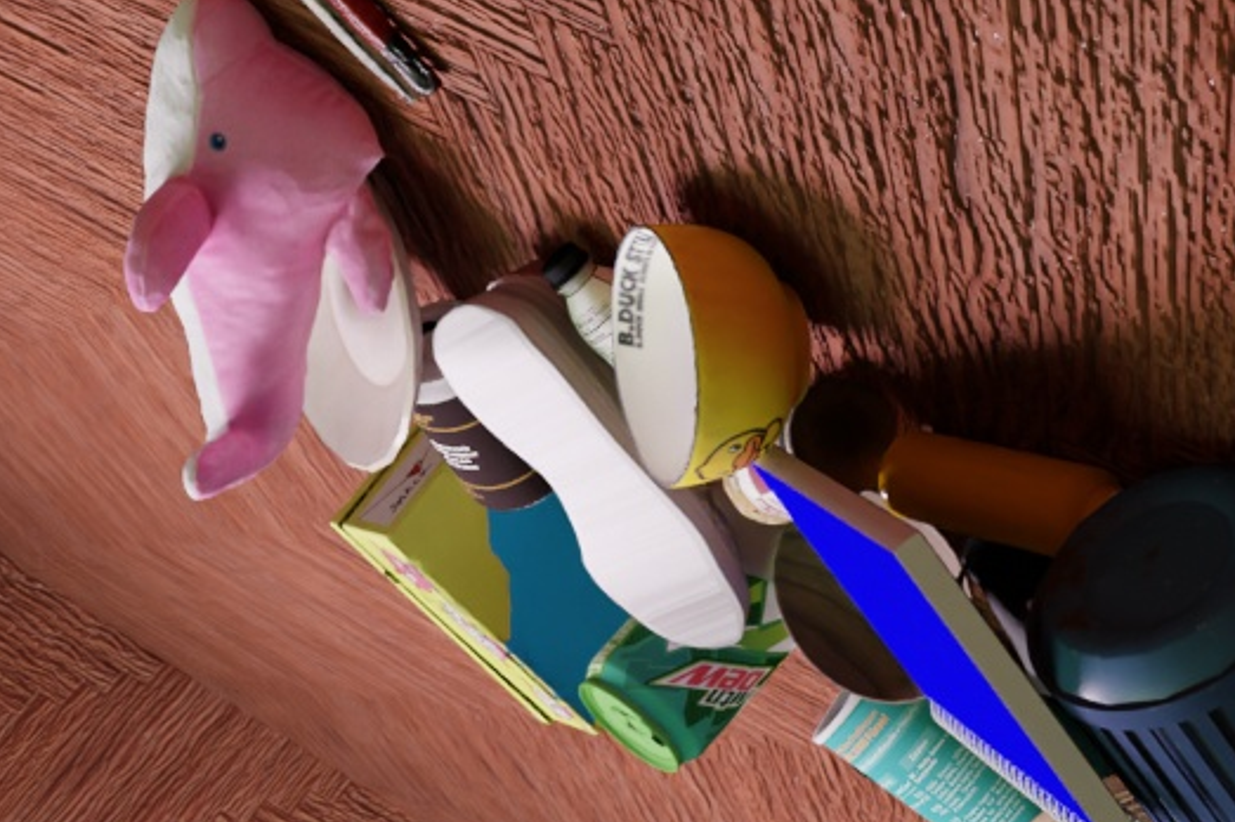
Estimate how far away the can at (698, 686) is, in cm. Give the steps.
Opposite edges: (771, 578), (621, 745)
Physical size ≈ 13.0 cm
Apparent size = √((771 - 621)² + (745 - 578)²) = 224 px
Focal length ≈ 2170 px
Depth = focal length · physical size / apparent size = 2170 · 13.0 / 224 = 125.9 cm
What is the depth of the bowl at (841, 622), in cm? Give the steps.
Opposite edges: (781, 538), (908, 703)
Physical size ≈ 10.9 cm
Apparent size = √((908 - 781)² + (703 - 538)²) = 208 px
Depth = focal length · physical size / apparent size = 2170 · 10.9 / 208 = 113.7 cm
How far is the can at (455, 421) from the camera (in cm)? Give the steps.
Opposite edges: (421, 313), (521, 509)
Physical size ≈ 13.0 cm
Apparent size = √((521 - 421)² + (509 - 313)²) = 220 px
Depth = focal length · physical size / apparent size = 2170 · 13.0 / 220 = 128.2 cm
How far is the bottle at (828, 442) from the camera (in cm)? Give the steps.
Opposite edges: (887, 389), (761, 525)
Physical size ≈ 9.0 cm
Apparent size = √((887 - 761)² + (525 - 389)²) = 185 px
Depth = focal length · physical size / apparent size = 2170 · 9.0 / 185 = 105.6 cm
